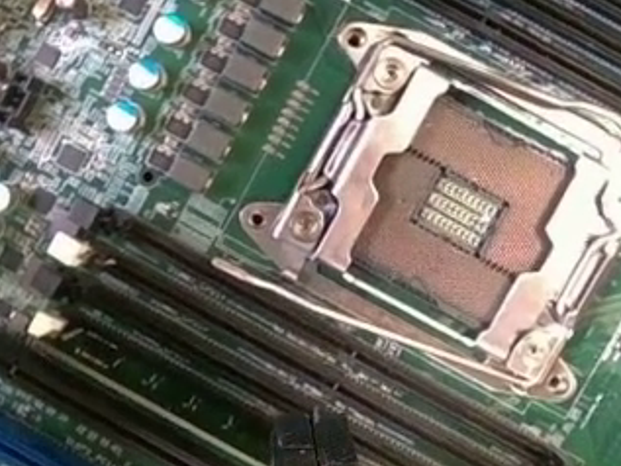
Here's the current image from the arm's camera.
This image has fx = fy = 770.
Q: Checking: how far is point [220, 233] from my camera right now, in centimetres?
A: 21 centimetres
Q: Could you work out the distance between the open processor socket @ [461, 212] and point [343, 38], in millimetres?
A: 57 millimetres
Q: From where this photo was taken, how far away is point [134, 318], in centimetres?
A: 21 centimetres
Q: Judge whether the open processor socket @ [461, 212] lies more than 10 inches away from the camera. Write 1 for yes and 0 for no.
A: 0
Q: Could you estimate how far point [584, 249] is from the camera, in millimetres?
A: 210 millimetres
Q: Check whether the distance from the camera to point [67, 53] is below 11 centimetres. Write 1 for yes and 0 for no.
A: 0
